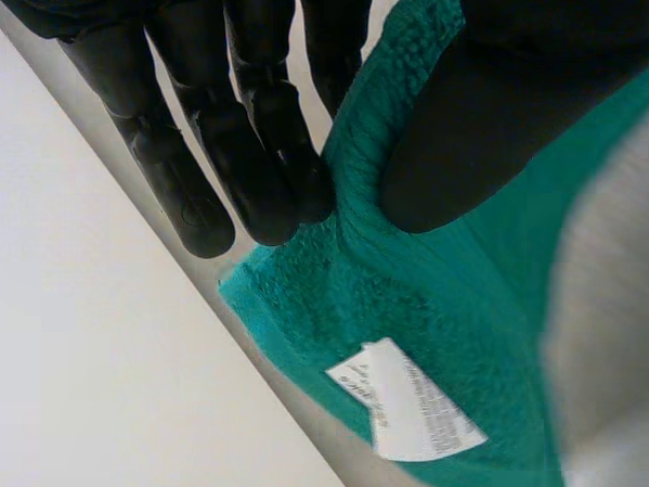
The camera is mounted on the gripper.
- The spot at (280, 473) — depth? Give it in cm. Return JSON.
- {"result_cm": 49.7}
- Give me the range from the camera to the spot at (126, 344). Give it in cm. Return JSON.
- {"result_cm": 54.8}
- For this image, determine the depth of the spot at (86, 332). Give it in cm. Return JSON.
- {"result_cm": 54.2}
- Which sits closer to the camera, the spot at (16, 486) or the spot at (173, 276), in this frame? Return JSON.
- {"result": "spot at (16, 486)"}
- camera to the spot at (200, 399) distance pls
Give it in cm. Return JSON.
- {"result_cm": 53.4}
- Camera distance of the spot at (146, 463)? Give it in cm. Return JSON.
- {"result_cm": 50.0}
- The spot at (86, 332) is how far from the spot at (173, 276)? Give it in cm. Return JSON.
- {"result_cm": 13.3}
